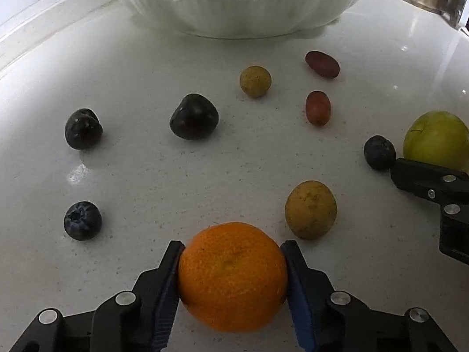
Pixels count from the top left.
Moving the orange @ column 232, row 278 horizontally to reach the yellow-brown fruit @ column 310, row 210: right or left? Right
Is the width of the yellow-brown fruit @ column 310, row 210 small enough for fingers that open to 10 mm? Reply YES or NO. NO
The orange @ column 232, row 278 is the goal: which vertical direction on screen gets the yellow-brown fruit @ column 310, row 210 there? Down
